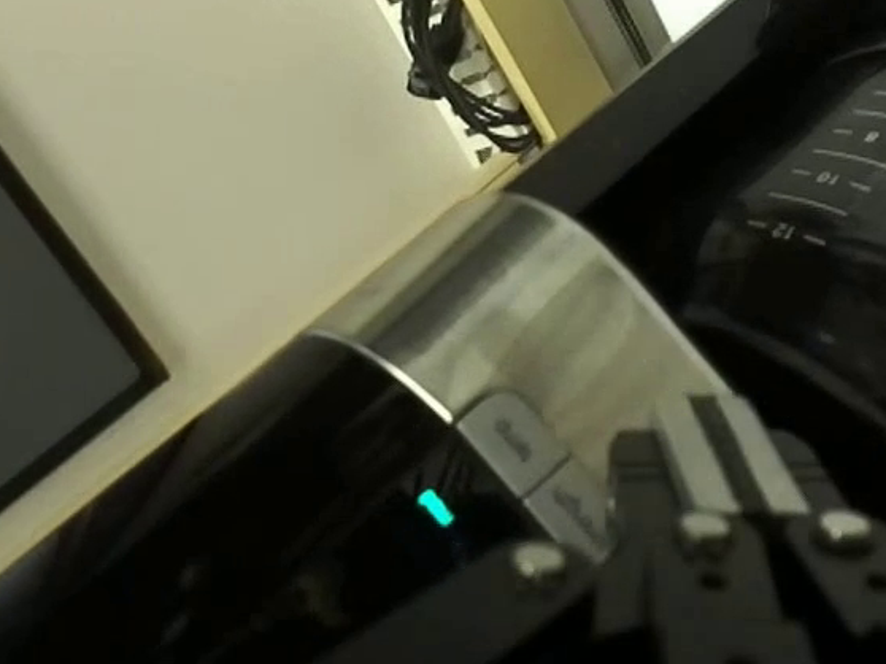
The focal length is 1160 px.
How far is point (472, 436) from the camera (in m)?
0.184
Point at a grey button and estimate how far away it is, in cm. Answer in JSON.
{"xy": [500, 426], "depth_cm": 18.7}
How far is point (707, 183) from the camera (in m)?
0.287
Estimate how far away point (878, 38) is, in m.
0.308
